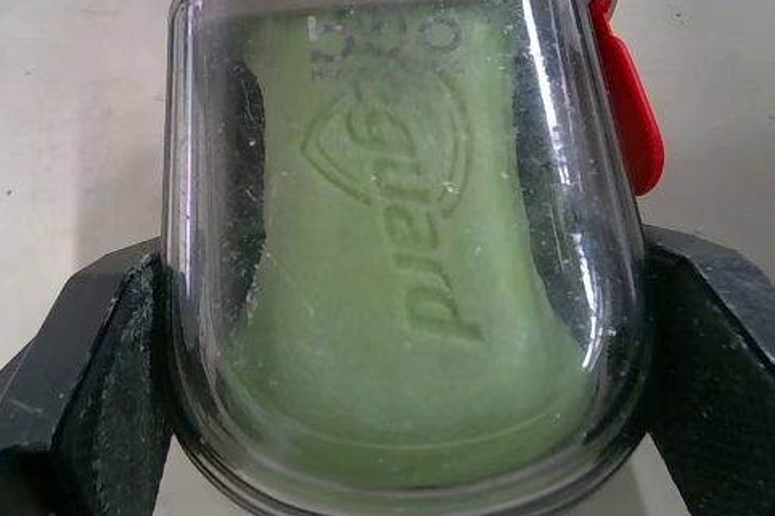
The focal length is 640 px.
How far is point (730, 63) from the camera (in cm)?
13.2
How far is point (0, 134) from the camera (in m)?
0.147
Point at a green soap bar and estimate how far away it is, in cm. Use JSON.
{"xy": [404, 357], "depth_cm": 7.2}
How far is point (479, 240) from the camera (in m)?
0.075
